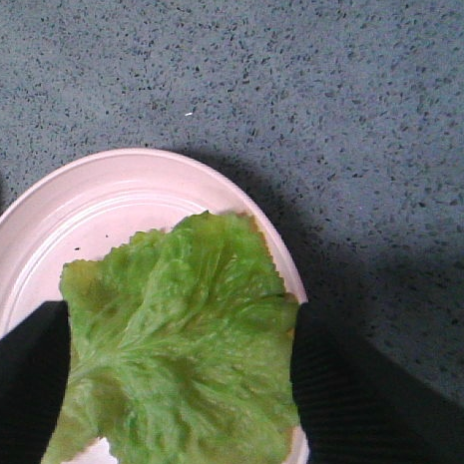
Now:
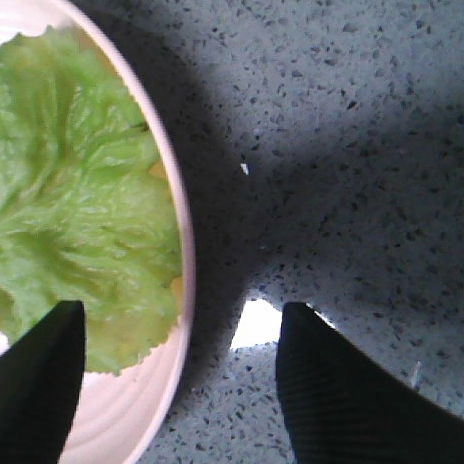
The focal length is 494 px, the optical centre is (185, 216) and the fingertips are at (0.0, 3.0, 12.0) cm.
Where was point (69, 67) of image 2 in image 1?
[235, 241]
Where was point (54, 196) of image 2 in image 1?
[197, 332]
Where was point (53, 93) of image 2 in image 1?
[218, 256]
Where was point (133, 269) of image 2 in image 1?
[253, 411]
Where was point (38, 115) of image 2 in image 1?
[203, 269]
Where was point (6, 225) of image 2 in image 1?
[152, 346]
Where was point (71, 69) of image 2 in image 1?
[236, 242]
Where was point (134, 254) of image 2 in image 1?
[256, 398]
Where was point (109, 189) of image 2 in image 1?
[250, 339]
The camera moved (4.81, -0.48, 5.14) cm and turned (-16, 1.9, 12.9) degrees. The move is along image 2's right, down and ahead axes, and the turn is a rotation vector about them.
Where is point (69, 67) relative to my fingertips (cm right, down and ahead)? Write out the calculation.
Match in image 1: (235, 241)
Lens distortion: small
With the camera's turn undone = (235, 241) rotated by (16, -1.9, -12.9) degrees = (208, 92)
Shift in x = 208 - 69 = 139 px
Pixels from centre = 208 - 185 = 23 px
Depth = (focal length * move right - pixels from centre * move ahead) / shift = (494 * 4.81 - 23 * 5.14) / 139 = (2376.14 - 118.22) / 139 = 2257.92 / 139 = 16.2 cm
Right of the camera = (x - centre x) * depth / focal length = (69 - 185) * 16.2 / 494 = -3.8 cm
Down from the camera = (y - centre y) * depth / focal length = (67 - 216) * 16.2 / 494 = -4.9 cm
From the fingertips = (right, down, depth) - fingertips = (-3.8, -4.9, 16.2) - (0.0, 3.0, 12.0) = (-3.8, -7.9, 4.2) cm
Would closing now pinch that exact spot? no
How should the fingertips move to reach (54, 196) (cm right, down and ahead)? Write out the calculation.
Match in image 1: (197, 332)
Lens distortion: small
With the camera's turn undone = (197, 332) rotated by (16, -1.9, -12.9) degrees = (190, 189)
Shift in x = 190 - 54 = 136 px
Pixels from centre = 190 - 185 = 5 px
Depth = (focal length * move right - pixels from centre * move ahead) / shift = (494 * 4.81 - 5 * 5.14) / 136 = (2376.14 - 25.7) / 136 = 2350.44 / 136 = 17.3 cm
Right of the camera = (x - centre x) * depth / focal length = (54 - 185) * 17.3 / 494 = -4.6 cm
Down from the camera = (y - centre y) * depth / focal length = (196 - 216) * 17.3 / 494 = -0.7 cm
From the fingertips = (right, down, depth) - fingertips = (-4.6, -0.7, 17.3) - (0.0, 3.0, 12.0) = (-4.6, -3.7, 5.3) cm
Would closing now pinch that exact spot? no
